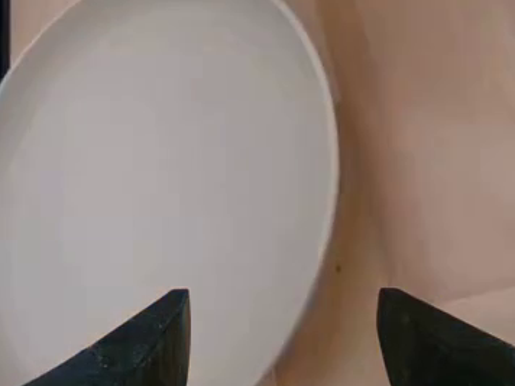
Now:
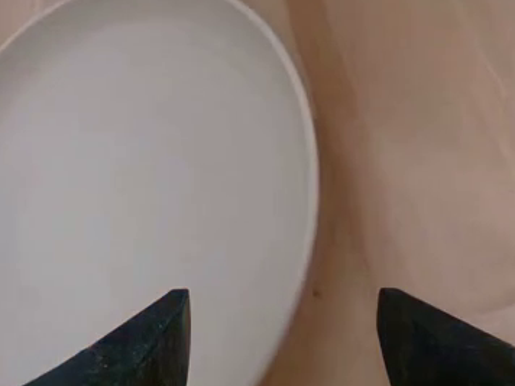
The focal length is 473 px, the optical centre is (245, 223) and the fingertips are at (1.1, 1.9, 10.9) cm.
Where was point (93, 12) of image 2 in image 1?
out of view
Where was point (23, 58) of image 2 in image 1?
[62, 41]
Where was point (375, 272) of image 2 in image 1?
[393, 249]
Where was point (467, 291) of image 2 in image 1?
[483, 267]
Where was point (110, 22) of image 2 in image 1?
[142, 4]
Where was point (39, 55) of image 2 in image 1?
[76, 38]
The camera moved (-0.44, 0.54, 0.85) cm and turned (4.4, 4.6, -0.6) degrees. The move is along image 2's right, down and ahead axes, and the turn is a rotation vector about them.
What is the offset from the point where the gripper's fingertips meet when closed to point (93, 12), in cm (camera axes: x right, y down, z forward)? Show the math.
Same point in image 1: out of view, so can't triangulate
Depth ≈ 19.7 cm
Right of the camera = (x − centre x) × depth / focal length = (93 − 245) × 19.7 / 473 = -6.3 cm
Down from the camera = (y − centre y) × depth / focal length = (12 − 223) × 19.7 / 473 = -8.8 cm
From the fingertips = (right, down, depth) − fingertips = (-6.3, -8.8, 19.7) − (1.1, 1.9, 10.9) = (-7.4, -10.7, 8.8) cm
Between the fingers? no
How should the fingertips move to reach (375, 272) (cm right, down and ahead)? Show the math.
Same point in image 1: (393, 249)
Lens distortion: small
Without the rotation = (393, 249) rotated by (-4.4, -4.6, 0.6) degrees = (353, 286)
Disparity in x = 353 − 375 = -22 px
Pixels from centre = 353 − 245 = 108 px
Depth = (focal length × move right − pixels from centre × move ahead) / disparity = (473 × (-0.44) − 108 × 0.85) / (-22) = (-208.12 − 91.8) / (-22) = -299.92 / (-22) = 13.6 cm
Right of the camera = (x − centre x) × depth / focal length = (375 − 245) × 13.6 / 473 = 3.7 cm
Down from the camera = (y − centre y) × depth / focal length = (272 − 223) × 13.6 / 473 = 1.4 cm
From the fingertips = (right, down, depth) − fingertips = (3.7, 1.4, 13.6) − (1.1, 1.9, 10.9) = (2.6, -0.5, 2.7) cm
Between the fingers? no
